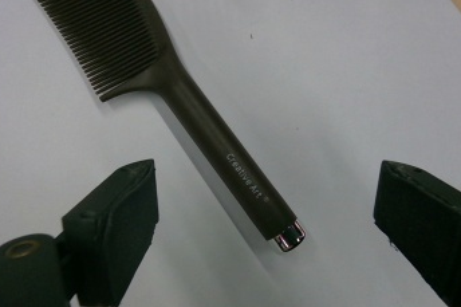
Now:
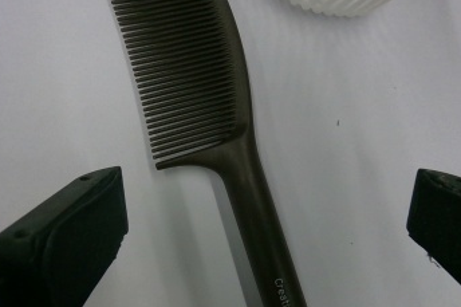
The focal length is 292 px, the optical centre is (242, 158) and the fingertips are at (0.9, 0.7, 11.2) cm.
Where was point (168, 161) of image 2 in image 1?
[109, 93]
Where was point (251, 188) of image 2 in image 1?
[186, 93]
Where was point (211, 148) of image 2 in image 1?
[141, 71]
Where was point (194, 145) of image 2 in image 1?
[127, 73]
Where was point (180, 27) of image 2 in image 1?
out of view
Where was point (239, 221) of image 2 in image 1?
[186, 126]
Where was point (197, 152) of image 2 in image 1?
[131, 78]
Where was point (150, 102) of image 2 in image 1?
[76, 45]
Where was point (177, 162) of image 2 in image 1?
[117, 92]
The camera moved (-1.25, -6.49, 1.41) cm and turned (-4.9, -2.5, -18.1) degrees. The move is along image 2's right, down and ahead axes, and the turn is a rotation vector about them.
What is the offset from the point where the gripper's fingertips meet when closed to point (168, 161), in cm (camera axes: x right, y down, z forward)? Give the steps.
Match in image 1: (109, 93)
Lens distortion: small
With the camera's turn undone = (109, 93) rotated by (4.9, 2.5, 18.1) degrees = (151, 31)
Shift in y = 31 - 161 = -130 px
Pixels from centre = 31 - 158 = -127 px
Depth = (focal length * move down - pixels from centre * move ahead) / shift = (292 * (-6.49) - (-127) * 1.41) / (-130) = (-1895.08 - (-179.07)) / (-130) = -1716.01 / (-130) = 13.2 cm
Right of the camera = (x - centre x) * depth / focal length = (168 - 242) * 13.2 / 292 = -3.3 cm
Down from the camera = (y - centre y) * depth / focal length = (161 - 158) * 13.2 / 292 = 0.1 cm
From the fingertips = (right, down, depth) - fingertips = (-3.3, 0.1, 13.2) - (0.9, 0.7, 11.2) = (-4.2, -0.6, 2.0) cm
Between the fingers? no
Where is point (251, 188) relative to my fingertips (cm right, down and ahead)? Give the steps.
Match in image 1: (186, 93)
Lens distortion: small
With the camera's turn undone = (186, 93) rotated by (4.9, 2.5, 18.1) degrees = (225, 54)
Shift in y = 54 - 188 = -134 px
Pixels from centre = 54 - 158 = -104 px
Depth = (focal length * move down - pixels from centre * move ahead) / shift = (292 * (-6.49) - (-104) * 1.41) / (-134) = (-1895.08 - (-146.64)) / (-134) = -1748.44 / (-134) = 13.0 cm
Right of the camera = (x - centre x) * depth / focal length = (251 - 242) * 13.0 / 292 = 0.4 cm
Down from the camera = (y - centre y) * depth / focal length = (188 - 158) * 13.0 / 292 = 1.3 cm
From the fingertips = (right, down, depth) - fingertips = (0.4, 1.3, 13.0) - (0.9, 0.7, 11.2) = (-0.5, 0.6, 1.8) cm
Between the fingers? no
